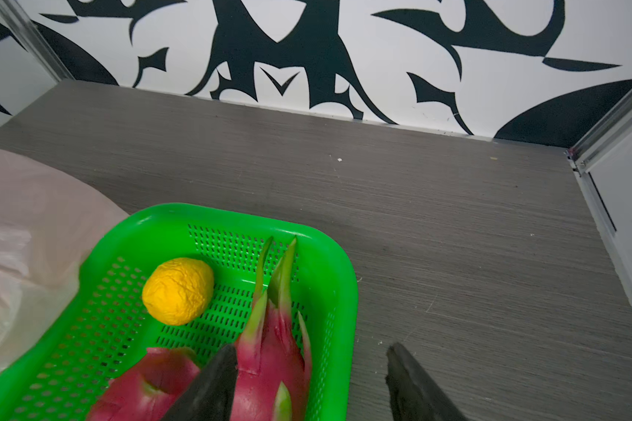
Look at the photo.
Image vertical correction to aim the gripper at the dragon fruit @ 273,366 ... down
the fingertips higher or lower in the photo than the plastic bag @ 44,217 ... lower
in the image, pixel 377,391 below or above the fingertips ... below
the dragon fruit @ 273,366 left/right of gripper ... left
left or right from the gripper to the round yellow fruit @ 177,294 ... left
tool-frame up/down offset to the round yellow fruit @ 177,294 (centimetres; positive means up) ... -10
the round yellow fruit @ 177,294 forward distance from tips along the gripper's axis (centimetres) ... 14
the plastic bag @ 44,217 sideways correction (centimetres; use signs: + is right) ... -24
